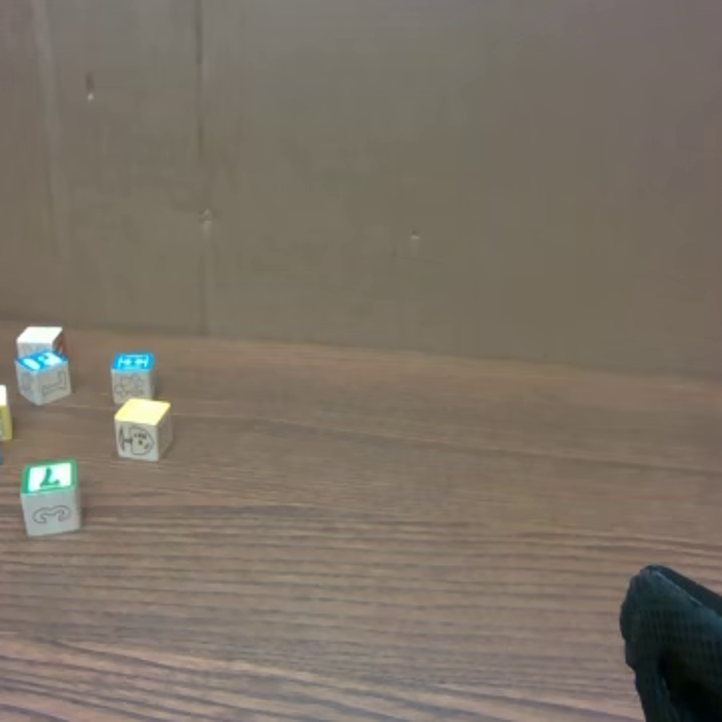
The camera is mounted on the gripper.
> Q: how far are the fingertips from the green-faced cube located at [49, 488]? Answer in a sentence.
The gap is 12.4in.
